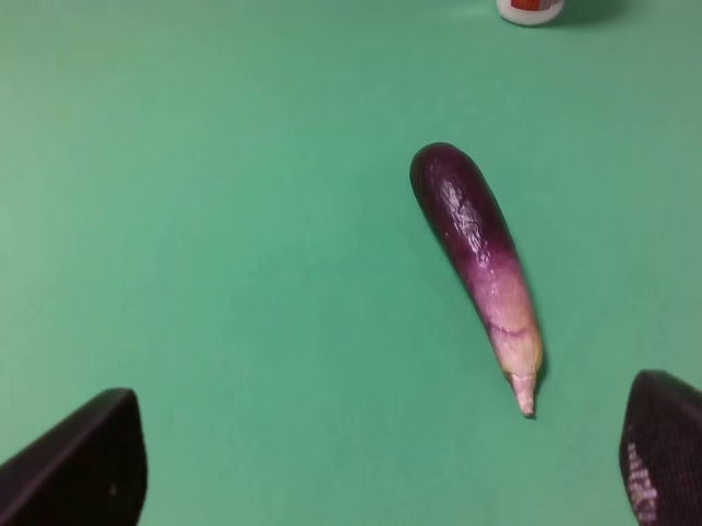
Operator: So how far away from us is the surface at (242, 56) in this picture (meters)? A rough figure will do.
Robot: 0.46m
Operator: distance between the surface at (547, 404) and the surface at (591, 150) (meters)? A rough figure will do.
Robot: 0.17m
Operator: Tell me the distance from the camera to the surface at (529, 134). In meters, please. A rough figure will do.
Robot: 0.41m
